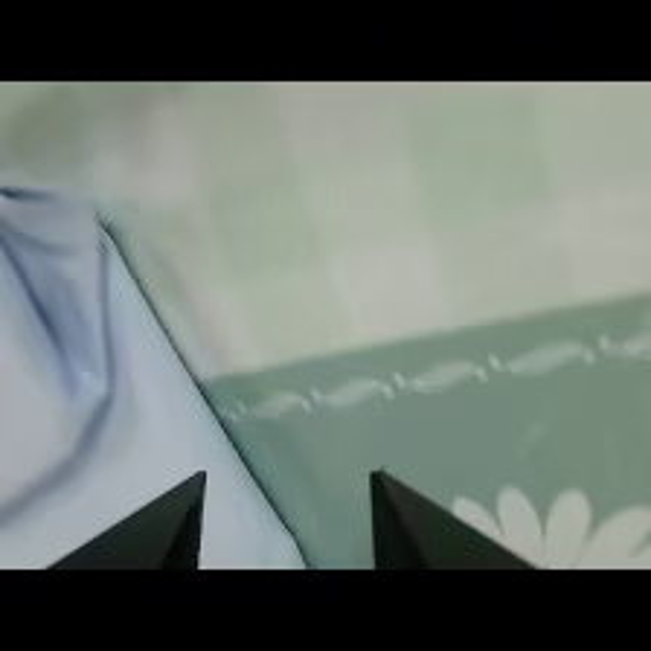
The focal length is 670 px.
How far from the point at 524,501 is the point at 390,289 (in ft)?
0.334

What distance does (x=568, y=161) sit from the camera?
224 millimetres

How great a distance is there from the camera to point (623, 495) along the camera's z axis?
9.98 inches

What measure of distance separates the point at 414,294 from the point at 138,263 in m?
0.123

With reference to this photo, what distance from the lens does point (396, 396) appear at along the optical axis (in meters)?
0.274

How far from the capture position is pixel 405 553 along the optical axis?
162 mm

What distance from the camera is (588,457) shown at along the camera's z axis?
0.831 feet

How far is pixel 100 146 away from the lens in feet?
0.925

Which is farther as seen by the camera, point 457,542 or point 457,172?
point 457,172

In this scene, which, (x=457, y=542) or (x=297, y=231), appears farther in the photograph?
(x=297, y=231)

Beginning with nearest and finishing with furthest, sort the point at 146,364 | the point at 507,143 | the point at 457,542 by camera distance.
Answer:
1. the point at 457,542
2. the point at 507,143
3. the point at 146,364

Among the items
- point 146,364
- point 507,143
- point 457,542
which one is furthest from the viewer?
point 146,364

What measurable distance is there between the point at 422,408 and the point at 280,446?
7.1 cm

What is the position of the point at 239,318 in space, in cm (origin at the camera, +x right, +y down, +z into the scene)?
(-1.9, -1.9, 28.8)

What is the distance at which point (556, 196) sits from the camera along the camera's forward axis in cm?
22.8

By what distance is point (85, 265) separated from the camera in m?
0.297

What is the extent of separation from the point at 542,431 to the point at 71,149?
0.227 meters

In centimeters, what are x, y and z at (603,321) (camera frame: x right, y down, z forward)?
(11.3, -1.4, 23.5)

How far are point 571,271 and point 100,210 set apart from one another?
194 millimetres

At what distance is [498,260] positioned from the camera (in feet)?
0.789

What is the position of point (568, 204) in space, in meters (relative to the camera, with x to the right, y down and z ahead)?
(0.097, -0.054, 0.227)

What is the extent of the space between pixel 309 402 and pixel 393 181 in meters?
0.101
